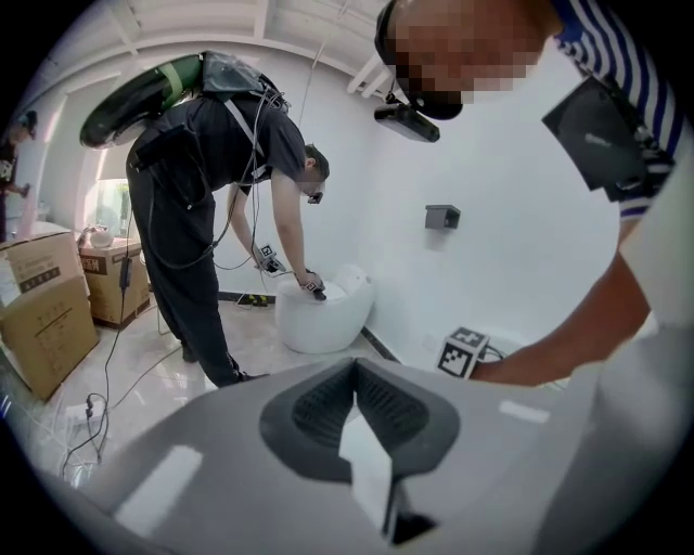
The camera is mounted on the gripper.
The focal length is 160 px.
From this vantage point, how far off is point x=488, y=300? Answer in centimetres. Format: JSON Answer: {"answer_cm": 64.9}
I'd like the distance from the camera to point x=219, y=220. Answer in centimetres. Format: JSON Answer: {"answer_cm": 125.8}
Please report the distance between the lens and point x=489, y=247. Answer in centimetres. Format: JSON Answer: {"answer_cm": 65.9}
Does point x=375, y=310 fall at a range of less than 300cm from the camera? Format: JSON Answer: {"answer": true}
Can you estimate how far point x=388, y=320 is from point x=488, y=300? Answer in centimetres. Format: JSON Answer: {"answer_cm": 72.1}
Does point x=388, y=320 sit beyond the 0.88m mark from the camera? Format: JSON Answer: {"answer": true}
